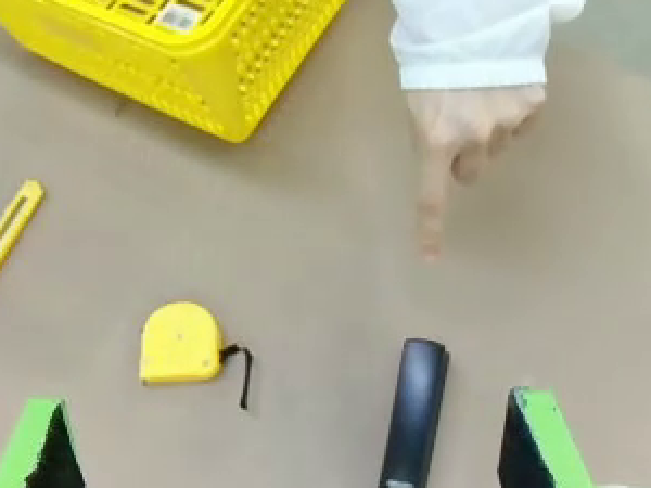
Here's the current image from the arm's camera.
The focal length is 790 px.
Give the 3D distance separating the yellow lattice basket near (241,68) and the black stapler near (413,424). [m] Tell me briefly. Best guess: 0.273 m.
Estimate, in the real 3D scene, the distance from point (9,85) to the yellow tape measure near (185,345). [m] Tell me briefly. roughly 0.350 m
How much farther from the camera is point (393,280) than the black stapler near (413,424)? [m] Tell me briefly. Roughly 0.086 m.
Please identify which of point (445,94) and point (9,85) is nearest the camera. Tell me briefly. Point (445,94) sits closer.
